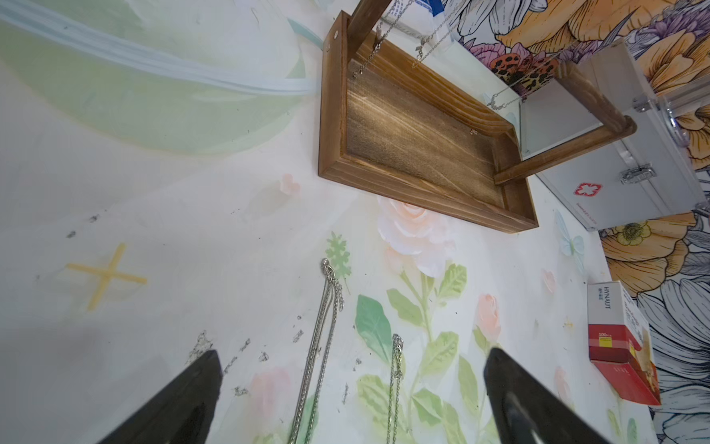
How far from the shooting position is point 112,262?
0.473 ft

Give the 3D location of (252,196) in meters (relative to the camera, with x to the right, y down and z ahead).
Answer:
(-0.074, -0.017, 0.194)

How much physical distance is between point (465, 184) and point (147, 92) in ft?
1.082

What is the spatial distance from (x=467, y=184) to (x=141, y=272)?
33.9cm

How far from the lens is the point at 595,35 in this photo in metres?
0.478

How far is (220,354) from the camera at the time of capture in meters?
0.160

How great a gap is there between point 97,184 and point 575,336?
1.861 feet

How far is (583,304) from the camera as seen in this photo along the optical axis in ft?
1.486

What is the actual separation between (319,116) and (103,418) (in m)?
0.229

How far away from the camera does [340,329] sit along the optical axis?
0.205 m

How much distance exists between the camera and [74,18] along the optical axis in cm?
16.2

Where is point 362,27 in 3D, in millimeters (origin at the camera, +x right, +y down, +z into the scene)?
(6, -161, 234)

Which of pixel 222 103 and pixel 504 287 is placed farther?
pixel 504 287

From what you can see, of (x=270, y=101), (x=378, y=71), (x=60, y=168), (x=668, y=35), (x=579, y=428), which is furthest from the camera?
(x=668, y=35)

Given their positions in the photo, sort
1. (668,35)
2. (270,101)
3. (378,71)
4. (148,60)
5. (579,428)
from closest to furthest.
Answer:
(579,428)
(148,60)
(270,101)
(378,71)
(668,35)

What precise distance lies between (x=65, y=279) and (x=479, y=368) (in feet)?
1.057

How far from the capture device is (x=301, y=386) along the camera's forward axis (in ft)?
0.588

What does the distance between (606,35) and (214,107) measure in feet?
2.205

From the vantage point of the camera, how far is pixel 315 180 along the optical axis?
0.745 feet

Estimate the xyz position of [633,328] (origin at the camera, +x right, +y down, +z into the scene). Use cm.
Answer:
(43.6, 15.5, 42.4)

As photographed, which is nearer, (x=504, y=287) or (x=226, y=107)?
(x=226, y=107)

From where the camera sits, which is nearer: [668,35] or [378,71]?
[378,71]

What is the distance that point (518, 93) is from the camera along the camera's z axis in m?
0.607
